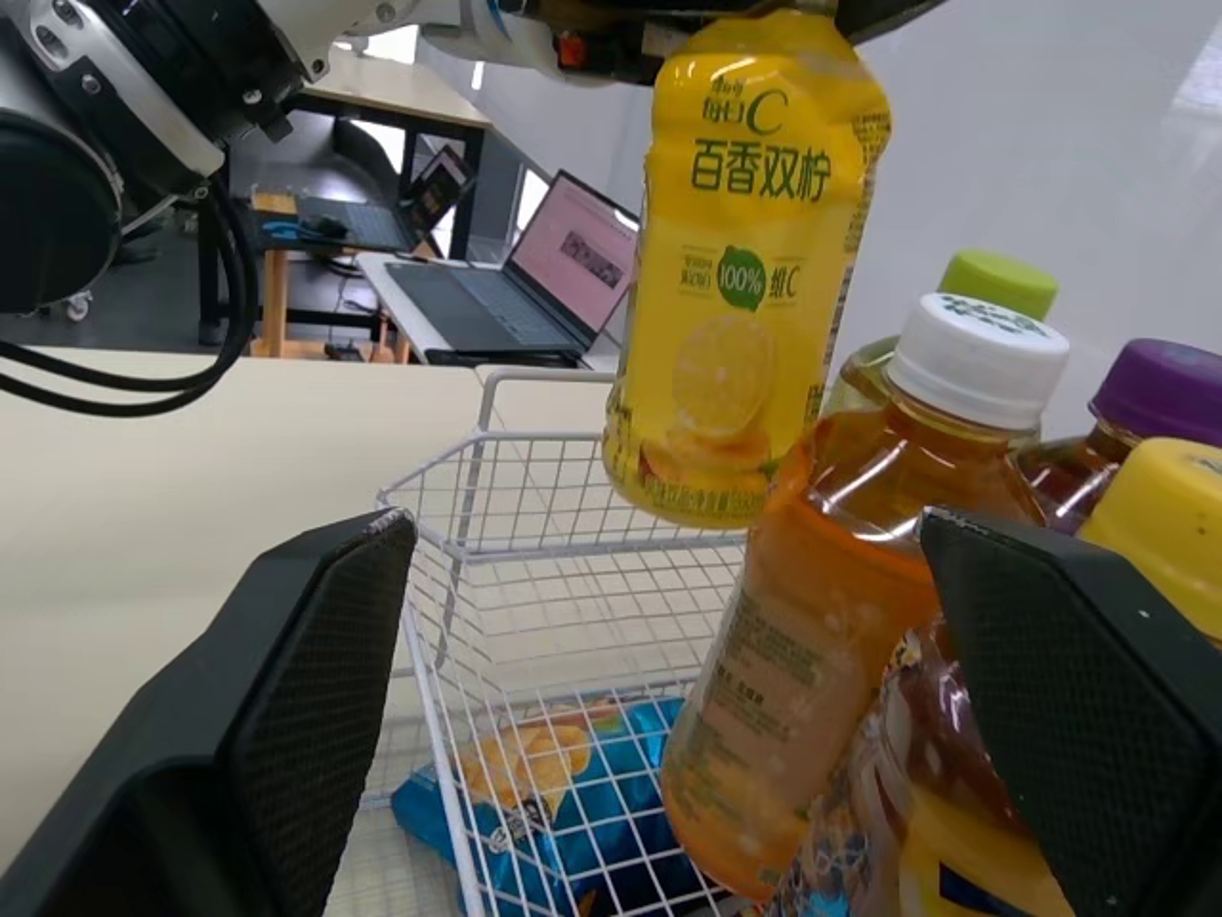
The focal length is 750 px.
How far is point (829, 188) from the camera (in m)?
0.181
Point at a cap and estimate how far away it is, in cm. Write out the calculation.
Pixel: (986, 363)
Edges: (903, 329), (1050, 392)
Span in pixels = √((1050 - 903)² + (392 - 329)²) = 160 px
Actual span ≈ 3.5 cm
Depth = focal length × actual span / span in pixels = 750 × 3.5 / 160 = 16.4 cm
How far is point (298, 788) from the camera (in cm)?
6.7
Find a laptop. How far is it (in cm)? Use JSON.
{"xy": [545, 304], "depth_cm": 123.8}
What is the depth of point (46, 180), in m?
0.220
